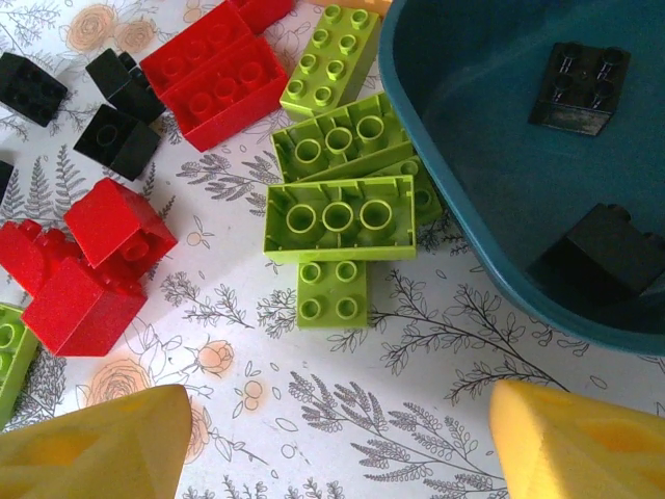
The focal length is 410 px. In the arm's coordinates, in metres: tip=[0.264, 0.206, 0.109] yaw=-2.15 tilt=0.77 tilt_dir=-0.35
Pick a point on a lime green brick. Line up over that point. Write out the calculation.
Lime green brick: pixel (330, 300)
Spot straight below the gripper: (385, 389)
Error right in the picture ≈ -0.019 m
Error up in the picture ≈ 0.038 m
Picture right, in the arm's axes = (cos(yaw), sin(yaw)) = (cos(-2.15), sin(-2.15)) = (-0.547, -0.837)
Picture up, in the arm's axes = (-sin(yaw), cos(yaw)) = (0.837, -0.547)
Move = error right · picture right + error up · picture up = -0.019 · (-0.547, -0.837) + 0.038 · (0.837, -0.547) = (0.042, -0.005) m
Goal = tip + move = (0.264, 0.206) + (0.042, -0.005) = (0.306, 0.201) m
Distance to move = √(0.042² + (-0.005)²) = 0.042 m
Lined up before the move (within 0.02 m)? 0.042 ≥ 0.02, so no
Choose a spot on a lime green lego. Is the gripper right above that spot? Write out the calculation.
Lime green lego: pixel (330, 72)
Spot straight below the gripper: (385, 389)
Error right in the picture ≈ -0.016 m
Error up in the picture ≈ 0.154 m
Picture right, in the arm's axes = (cos(yaw), sin(yaw)) = (cos(-2.15), sin(-2.15)) = (-0.547, -0.837)
Picture up, in the arm's axes = (-sin(yaw), cos(yaw)) = (0.837, -0.547)
Move = error right · picture right + error up · picture up = -0.016 · (-0.547, -0.837) + 0.154 · (0.837, -0.547) = (0.138, -0.071) m
Goal = tip + move = (0.264, 0.206) + (0.138, -0.071) = (0.402, 0.135) m
Distance to move = √(0.138² + (-0.071)²) = 0.155 m
Lined up (within 0.02 m)? 0.155 ≥ 0.02, so no
